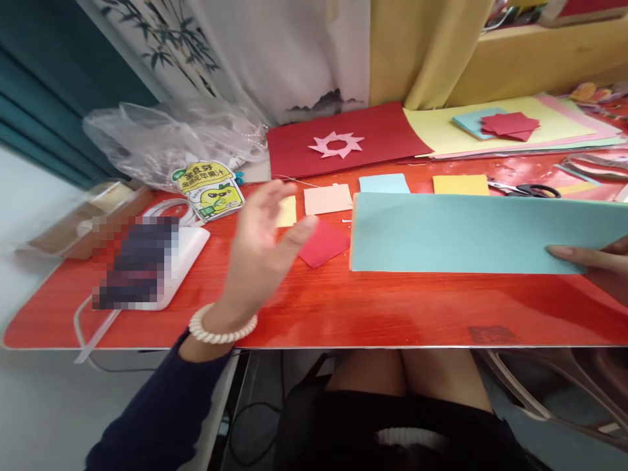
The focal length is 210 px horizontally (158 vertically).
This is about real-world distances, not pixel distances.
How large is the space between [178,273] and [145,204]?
26.8 centimetres

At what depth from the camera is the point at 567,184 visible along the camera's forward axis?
0.889ft

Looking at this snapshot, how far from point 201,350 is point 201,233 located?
0.697ft

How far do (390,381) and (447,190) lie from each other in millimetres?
420

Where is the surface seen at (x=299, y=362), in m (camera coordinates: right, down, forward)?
(-0.059, 0.730, 0.885)

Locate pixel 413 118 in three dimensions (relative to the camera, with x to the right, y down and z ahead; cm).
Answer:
(22.2, -34.4, 44.6)

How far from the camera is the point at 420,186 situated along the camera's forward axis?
32.7 cm

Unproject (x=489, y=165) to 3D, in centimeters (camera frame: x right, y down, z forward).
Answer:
(30.1, -16.0, 32.7)

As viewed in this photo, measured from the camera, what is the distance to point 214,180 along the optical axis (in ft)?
1.32

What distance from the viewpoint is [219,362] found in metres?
0.23

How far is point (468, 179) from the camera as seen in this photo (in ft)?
1.02

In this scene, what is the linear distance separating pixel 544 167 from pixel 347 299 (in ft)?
1.35

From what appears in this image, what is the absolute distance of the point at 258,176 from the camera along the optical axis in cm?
43.2

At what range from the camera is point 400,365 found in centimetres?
34.5

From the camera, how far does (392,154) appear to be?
386 millimetres

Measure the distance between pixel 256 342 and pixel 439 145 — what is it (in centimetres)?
50.4

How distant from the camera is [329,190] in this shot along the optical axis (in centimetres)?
36.9
